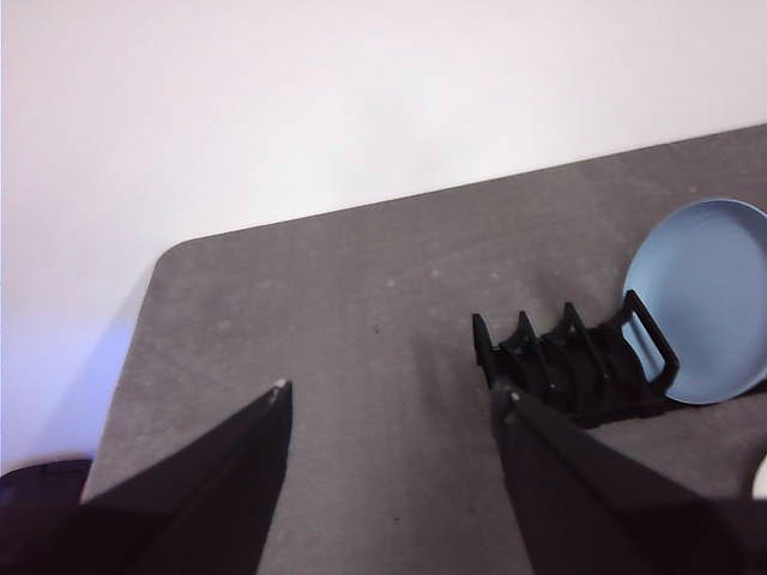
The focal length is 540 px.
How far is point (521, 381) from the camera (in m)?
0.590
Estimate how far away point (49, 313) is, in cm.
98.0
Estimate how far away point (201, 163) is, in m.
0.828
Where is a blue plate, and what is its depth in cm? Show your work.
Location: (699, 268)
Edges: (695, 204), (695, 403)
Size in pixels = 403 - 204 = 199 px
Physical size ≈ 19.6 cm
Distance from the camera = focal length × physical size / size in pixels = 540 × 19.6 / 199 = 53.2 cm
